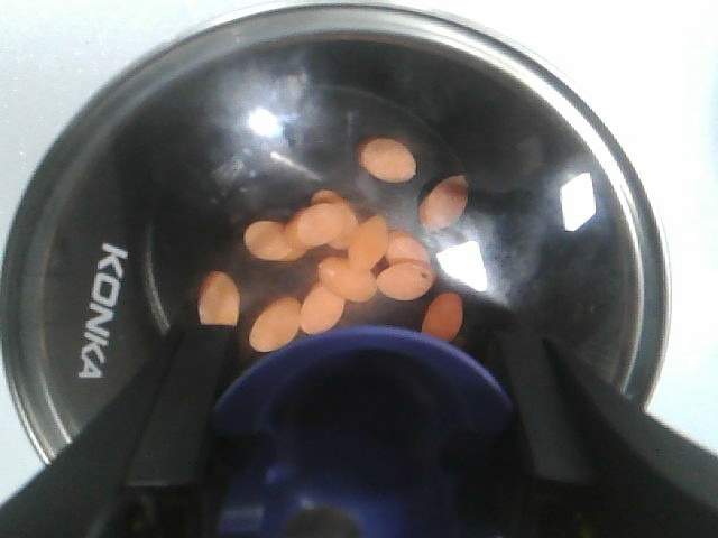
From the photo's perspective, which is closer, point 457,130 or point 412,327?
point 457,130

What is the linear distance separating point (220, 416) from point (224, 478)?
10mm

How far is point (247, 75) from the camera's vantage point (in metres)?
0.201

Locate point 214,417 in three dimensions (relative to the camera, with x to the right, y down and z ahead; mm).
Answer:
(-23, 28, 88)

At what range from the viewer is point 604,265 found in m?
0.182

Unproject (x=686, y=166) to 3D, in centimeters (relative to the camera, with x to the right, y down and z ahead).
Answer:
(15.2, -3.6, 25.8)

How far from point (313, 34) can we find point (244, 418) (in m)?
0.097

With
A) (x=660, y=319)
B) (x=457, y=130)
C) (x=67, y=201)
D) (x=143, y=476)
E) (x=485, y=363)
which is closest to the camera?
(x=143, y=476)

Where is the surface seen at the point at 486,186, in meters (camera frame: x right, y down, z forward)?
(0.052, -0.023, 0.225)

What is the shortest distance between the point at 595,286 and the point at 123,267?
0.167 metres

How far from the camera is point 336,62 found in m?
0.207

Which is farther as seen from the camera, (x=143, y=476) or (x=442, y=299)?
(x=442, y=299)

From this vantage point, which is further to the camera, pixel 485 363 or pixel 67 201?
pixel 67 201

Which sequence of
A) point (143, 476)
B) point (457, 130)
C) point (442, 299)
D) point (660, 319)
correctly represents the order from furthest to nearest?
point (442, 299) → point (457, 130) → point (660, 319) → point (143, 476)

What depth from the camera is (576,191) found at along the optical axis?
179 millimetres

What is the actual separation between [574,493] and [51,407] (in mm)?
131

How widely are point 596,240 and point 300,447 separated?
0.128 meters

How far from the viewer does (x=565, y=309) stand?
0.682ft

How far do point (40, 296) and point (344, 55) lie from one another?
0.126 m

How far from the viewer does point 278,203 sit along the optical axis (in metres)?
0.231

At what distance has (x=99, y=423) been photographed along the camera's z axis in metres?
0.081

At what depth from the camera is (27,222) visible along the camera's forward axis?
0.143m

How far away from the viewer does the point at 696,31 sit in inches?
9.71
